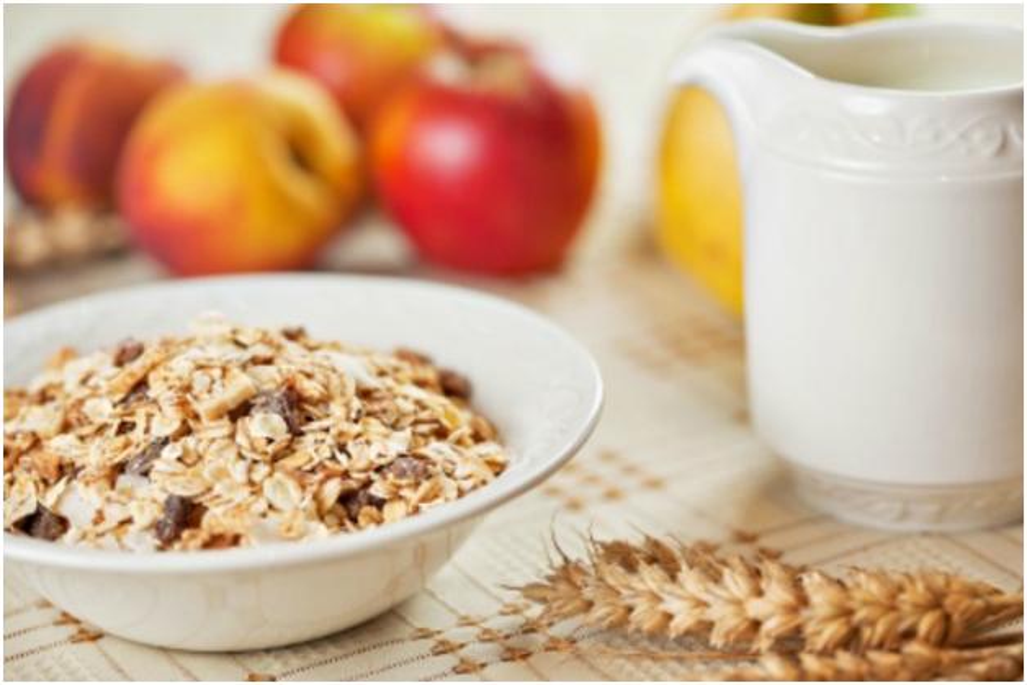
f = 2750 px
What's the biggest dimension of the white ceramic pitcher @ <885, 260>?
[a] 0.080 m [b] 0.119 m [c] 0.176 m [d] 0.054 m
[b] 0.119 m
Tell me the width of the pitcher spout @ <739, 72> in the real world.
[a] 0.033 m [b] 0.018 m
[a] 0.033 m
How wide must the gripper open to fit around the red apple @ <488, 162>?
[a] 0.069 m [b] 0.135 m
[a] 0.069 m
